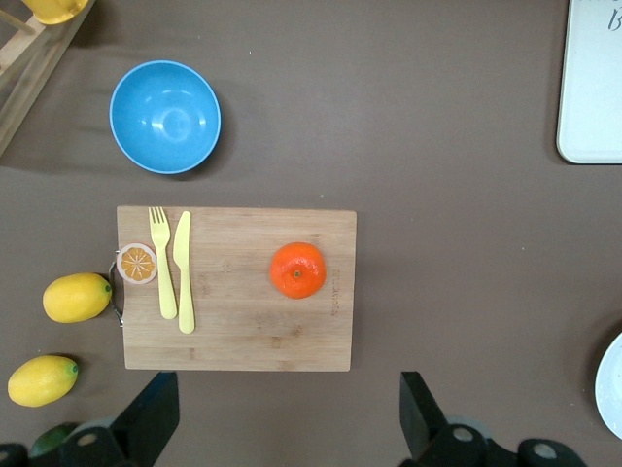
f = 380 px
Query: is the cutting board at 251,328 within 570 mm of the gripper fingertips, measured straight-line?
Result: Yes.
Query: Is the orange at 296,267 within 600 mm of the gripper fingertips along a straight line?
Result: Yes.
